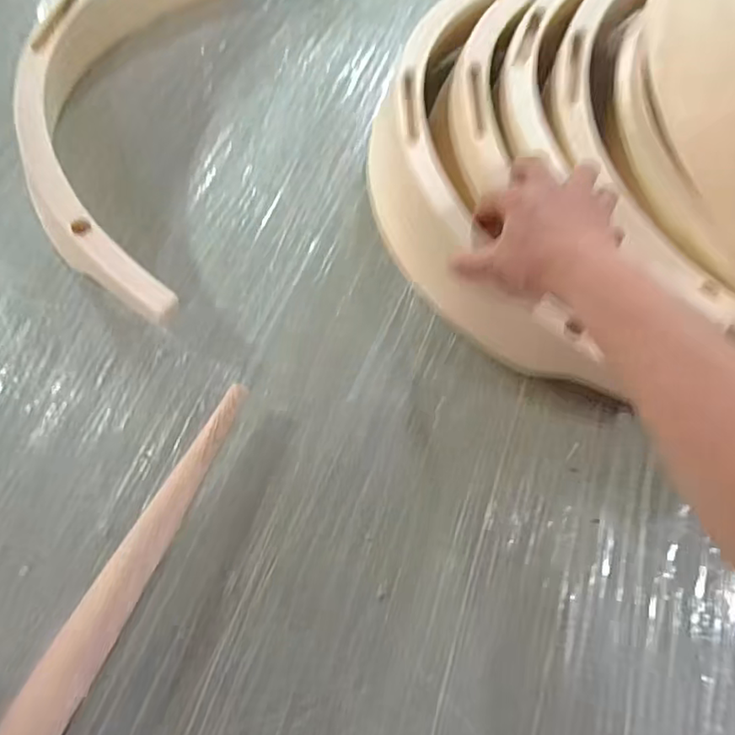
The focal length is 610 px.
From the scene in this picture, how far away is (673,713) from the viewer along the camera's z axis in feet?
1.341

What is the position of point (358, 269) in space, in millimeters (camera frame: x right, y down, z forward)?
(-8, -93, 551)

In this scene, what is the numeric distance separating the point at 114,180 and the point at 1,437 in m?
0.251

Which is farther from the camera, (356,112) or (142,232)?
(356,112)

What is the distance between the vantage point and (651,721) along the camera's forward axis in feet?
1.333

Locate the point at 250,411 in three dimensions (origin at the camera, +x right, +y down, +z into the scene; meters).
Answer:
(-0.092, 0.032, 0.489)

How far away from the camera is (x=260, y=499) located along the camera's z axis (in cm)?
45.7

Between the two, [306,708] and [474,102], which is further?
[474,102]

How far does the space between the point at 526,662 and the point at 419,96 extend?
450mm

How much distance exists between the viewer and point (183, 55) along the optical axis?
659mm

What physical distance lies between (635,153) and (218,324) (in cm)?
39.0

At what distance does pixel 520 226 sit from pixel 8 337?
42.9 cm

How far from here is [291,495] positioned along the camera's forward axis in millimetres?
459

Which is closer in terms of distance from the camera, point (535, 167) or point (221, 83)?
point (535, 167)

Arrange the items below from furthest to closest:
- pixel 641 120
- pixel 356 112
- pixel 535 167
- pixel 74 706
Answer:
pixel 356 112 → pixel 641 120 → pixel 535 167 → pixel 74 706

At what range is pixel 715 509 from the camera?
0.277 meters

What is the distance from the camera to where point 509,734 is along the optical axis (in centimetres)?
40.5

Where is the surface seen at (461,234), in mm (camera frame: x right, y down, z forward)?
(74, -106, 466)

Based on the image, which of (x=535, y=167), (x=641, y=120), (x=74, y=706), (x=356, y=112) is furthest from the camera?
(x=356, y=112)

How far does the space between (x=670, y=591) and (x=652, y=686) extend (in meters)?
0.061

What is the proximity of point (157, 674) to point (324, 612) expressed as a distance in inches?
4.35

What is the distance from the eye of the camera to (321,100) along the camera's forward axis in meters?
0.636

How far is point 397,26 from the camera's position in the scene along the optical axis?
2.248 feet
